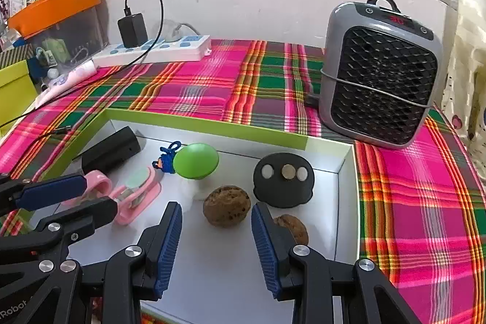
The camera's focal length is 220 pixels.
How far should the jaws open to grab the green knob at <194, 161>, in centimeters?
Around 3.3 centimeters.

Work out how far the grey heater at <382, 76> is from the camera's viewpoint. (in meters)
Around 0.137 meters.

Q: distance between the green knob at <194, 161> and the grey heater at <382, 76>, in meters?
Around 0.167 meters.

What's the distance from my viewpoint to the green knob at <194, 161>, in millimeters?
Around 156 millimeters.

